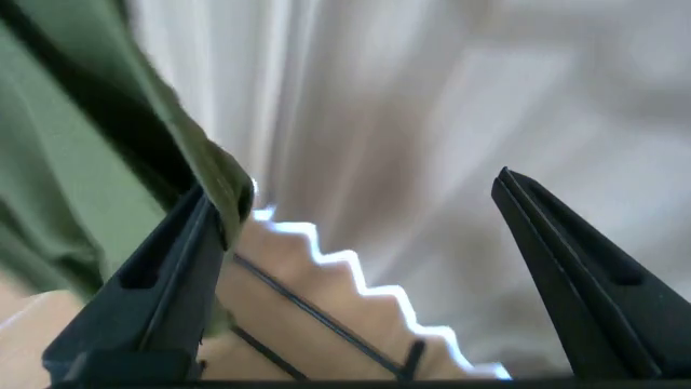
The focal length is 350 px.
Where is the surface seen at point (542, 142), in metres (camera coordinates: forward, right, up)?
(0.516, 0.298, 0.078)

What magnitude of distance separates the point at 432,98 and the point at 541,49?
0.531ft

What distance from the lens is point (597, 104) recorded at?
1.454 ft

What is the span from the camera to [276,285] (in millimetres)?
1013

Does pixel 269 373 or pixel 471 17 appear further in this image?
pixel 269 373

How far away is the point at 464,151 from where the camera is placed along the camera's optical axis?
597 millimetres

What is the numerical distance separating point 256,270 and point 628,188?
2.878 ft

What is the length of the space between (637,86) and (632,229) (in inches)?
10.06

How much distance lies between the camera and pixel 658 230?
0.527 metres

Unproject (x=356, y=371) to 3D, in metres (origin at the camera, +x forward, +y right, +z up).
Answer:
(0.957, 0.041, -0.484)

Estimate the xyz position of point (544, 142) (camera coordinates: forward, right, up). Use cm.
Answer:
(51.4, 30.1, 7.8)

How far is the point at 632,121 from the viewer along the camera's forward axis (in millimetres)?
438

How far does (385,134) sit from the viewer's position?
0.645 meters

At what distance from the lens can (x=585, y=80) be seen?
429 mm

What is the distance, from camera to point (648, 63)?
38.5 cm

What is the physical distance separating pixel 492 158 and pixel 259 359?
76.2 centimetres

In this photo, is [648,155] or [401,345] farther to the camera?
[401,345]

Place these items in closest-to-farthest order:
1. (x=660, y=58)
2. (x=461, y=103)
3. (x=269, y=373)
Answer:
(x=660, y=58) → (x=461, y=103) → (x=269, y=373)

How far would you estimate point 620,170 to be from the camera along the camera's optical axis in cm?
49.2

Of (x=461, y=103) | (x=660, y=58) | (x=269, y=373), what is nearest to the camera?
(x=660, y=58)

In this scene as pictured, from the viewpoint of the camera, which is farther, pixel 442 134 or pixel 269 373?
pixel 269 373

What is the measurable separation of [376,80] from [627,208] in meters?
0.434

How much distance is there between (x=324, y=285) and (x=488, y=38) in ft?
2.622
